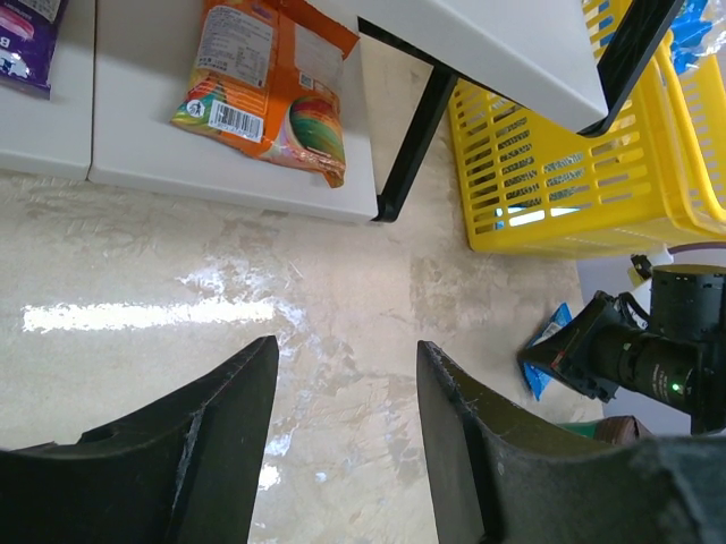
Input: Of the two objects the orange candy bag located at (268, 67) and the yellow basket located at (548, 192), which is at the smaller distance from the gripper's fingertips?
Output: The orange candy bag.
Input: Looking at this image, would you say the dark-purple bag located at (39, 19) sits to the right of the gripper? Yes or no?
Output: No.
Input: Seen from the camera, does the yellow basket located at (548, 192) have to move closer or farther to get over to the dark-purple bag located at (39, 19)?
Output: Closer.
